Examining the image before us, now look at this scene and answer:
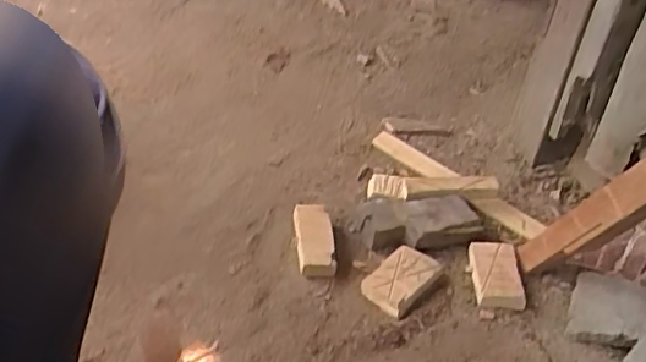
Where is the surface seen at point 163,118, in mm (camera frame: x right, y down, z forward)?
(-249, -98, 1080)

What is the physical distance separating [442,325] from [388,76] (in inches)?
21.96

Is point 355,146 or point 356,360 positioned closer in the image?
point 356,360

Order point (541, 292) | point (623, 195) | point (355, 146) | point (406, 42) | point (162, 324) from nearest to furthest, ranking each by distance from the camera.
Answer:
point (162, 324)
point (623, 195)
point (541, 292)
point (355, 146)
point (406, 42)

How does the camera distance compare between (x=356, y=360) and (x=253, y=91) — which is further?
(x=253, y=91)

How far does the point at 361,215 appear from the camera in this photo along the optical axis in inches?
35.79

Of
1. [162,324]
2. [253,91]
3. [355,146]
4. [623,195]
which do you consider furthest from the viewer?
[253,91]

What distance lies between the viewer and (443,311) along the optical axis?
2.688 ft

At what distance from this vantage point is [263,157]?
0.99 m

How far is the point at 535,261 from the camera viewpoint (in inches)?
33.37

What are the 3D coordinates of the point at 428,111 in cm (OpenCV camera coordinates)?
(17.1, -11.2, 111.9)

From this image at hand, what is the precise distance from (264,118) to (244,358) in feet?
1.47

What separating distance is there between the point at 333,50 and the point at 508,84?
1.056 feet

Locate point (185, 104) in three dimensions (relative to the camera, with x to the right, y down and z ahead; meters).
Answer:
(-0.223, -0.124, 1.120)

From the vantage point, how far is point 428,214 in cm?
88.8

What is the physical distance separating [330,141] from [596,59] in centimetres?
38.6

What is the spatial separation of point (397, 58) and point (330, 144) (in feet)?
1.00

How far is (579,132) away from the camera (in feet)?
3.23

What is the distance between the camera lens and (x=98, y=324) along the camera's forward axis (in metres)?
0.74

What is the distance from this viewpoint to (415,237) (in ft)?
2.90

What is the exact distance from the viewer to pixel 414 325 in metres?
0.80

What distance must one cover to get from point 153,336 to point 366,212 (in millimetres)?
386
